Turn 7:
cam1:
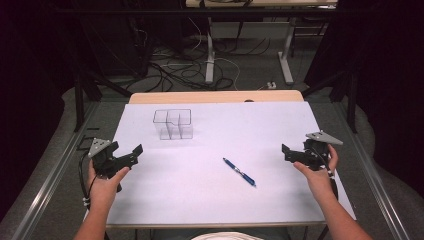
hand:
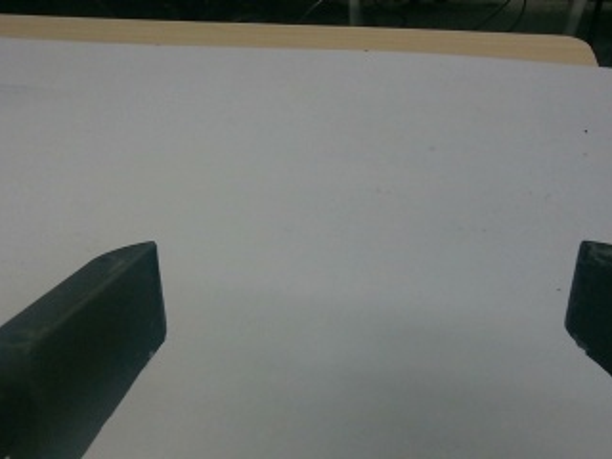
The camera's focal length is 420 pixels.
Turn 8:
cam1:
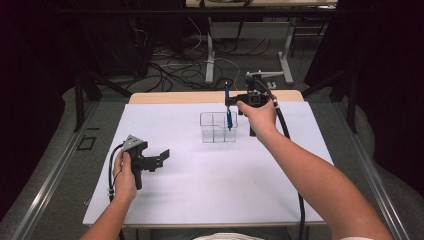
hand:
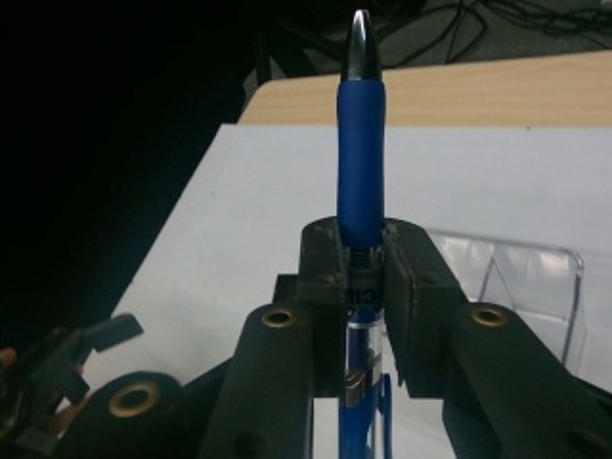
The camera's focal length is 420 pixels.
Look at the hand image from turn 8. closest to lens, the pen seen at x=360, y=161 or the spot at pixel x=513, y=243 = the pen seen at x=360, y=161
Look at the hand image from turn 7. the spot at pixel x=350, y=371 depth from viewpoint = 7.0 inches
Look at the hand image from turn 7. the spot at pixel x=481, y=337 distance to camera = 7.1 inches
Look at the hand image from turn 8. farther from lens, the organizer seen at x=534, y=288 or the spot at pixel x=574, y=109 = the spot at pixel x=574, y=109
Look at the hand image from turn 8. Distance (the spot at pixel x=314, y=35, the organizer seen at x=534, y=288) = 53.4 inches
